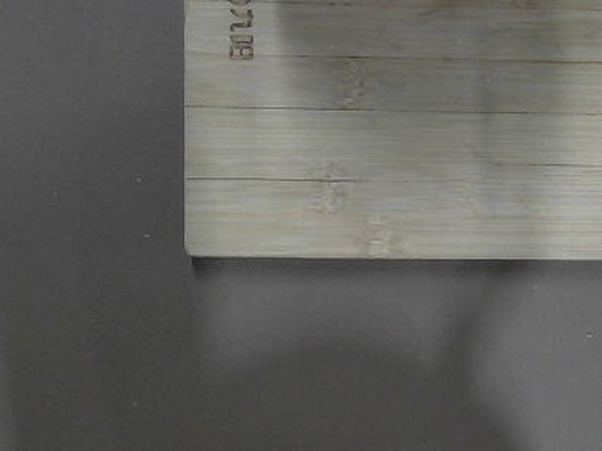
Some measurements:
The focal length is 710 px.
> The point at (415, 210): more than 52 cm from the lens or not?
Nope
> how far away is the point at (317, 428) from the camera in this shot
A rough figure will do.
33 cm
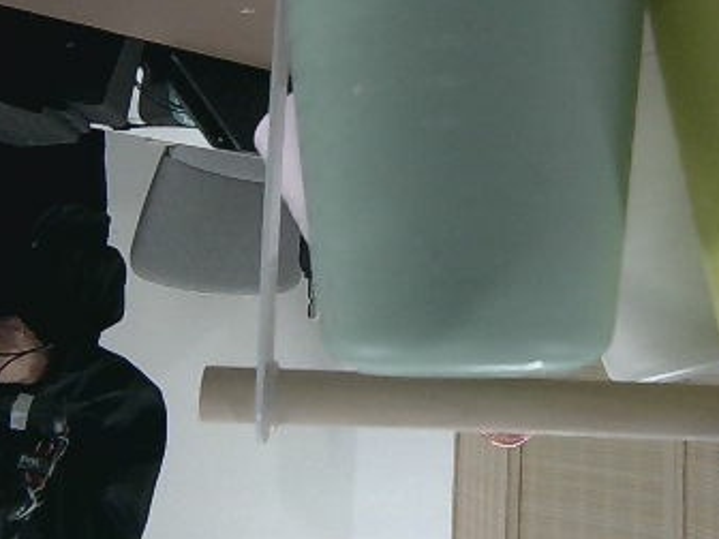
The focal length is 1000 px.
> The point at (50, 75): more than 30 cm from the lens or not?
Yep
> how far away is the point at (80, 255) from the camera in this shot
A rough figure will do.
146 cm
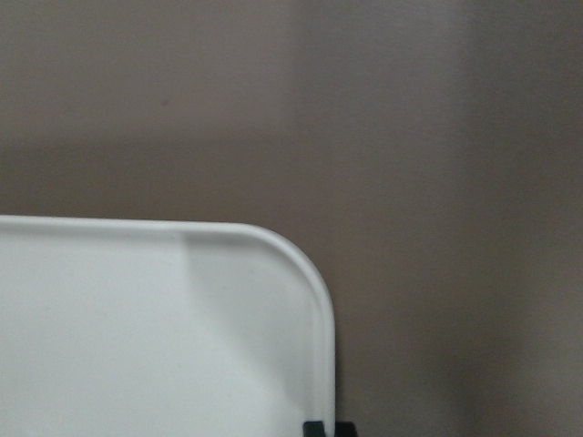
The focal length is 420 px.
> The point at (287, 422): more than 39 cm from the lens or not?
Nope
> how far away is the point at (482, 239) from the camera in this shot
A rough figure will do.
18 cm
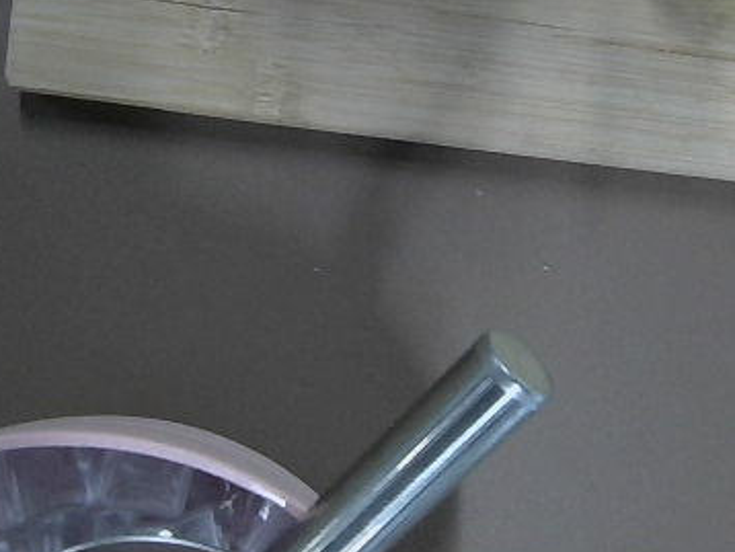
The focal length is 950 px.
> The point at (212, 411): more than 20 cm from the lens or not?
Yep
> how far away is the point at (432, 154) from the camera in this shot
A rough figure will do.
32 cm
